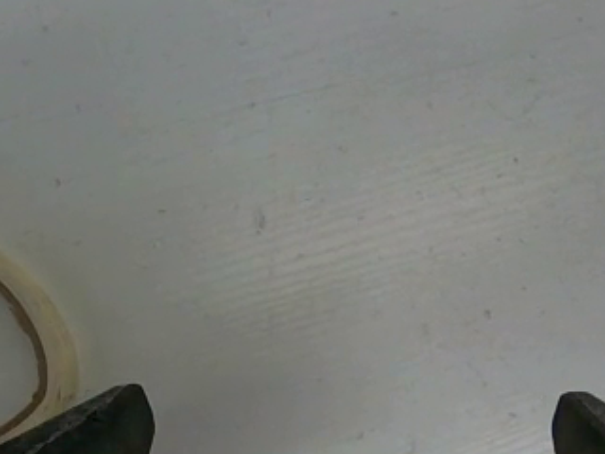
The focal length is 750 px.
The spot at (261, 150) is how far from the camera? Give it in centimeters. Answer in JSON.
Answer: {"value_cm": 27.2}
How much distance separates the camera from the spot at (549, 16)? Give it in centimeters. Answer in JSON.
Answer: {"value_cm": 28.8}
what depth is the spot at (371, 133) at
Give it in centimeters. Answer in JSON.
Answer: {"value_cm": 27.6}
How long would a straight line from the spot at (397, 275) to the spot at (299, 227) be? Give it in centimeters. Answer in JSON.
Answer: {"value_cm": 3.9}
